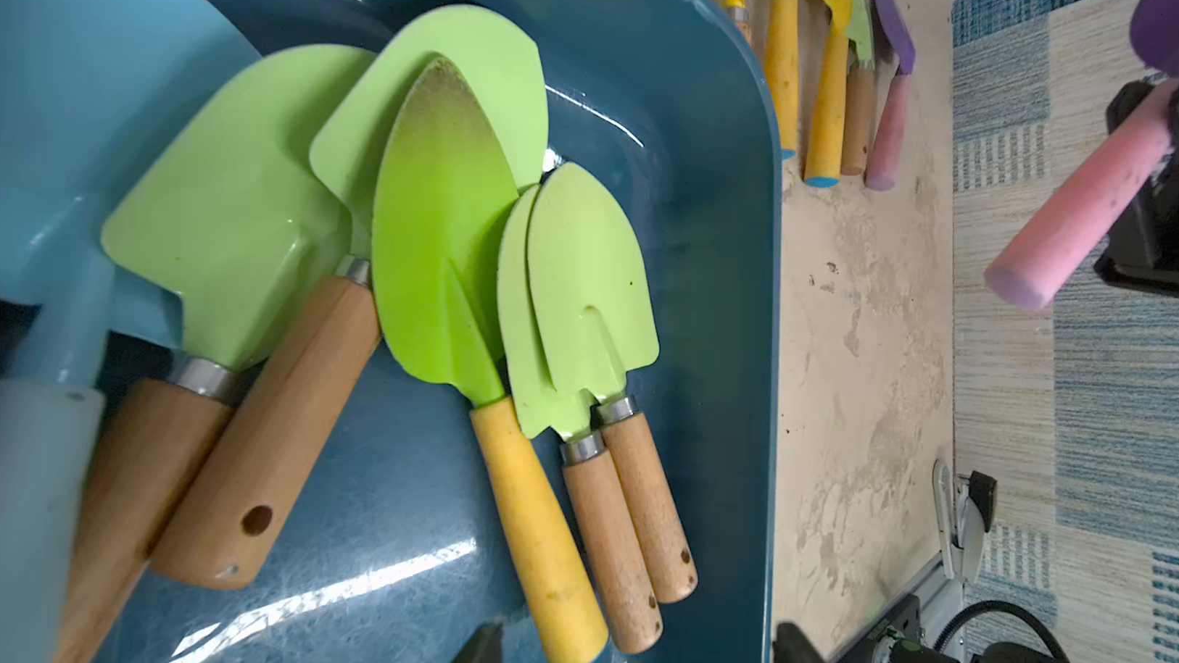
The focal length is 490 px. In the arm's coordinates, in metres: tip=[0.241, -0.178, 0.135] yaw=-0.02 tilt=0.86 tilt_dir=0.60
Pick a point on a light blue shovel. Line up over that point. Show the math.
Light blue shovel: at (84, 96)
Spot straight below the gripper: (430, 476)
Error right in the picture ~ -0.081 m
Error up in the picture ~ 0.098 m
Picture right, in the arm's axes = (cos(yaw), sin(yaw)) = (cos(-0.02), sin(-0.02)) = (1.000, -0.020)
Picture up, in the arm's axes = (-sin(yaw), cos(yaw)) = (0.020, 1.000)
Move = error right * picture right + error up * picture up = -0.081 * (1.000, -0.020) + 0.098 * (0.020, 1.000) = (-0.079, 0.100) m
Target = tip + move = (0.241, -0.178) + (-0.079, 0.100) = (0.162, -0.078) m
Distance to move = sqrt((-0.079)**2 + 0.100**2) = 0.127 m
Lined up already (within 0.02 m)? 0.127 >= 0.02, so no
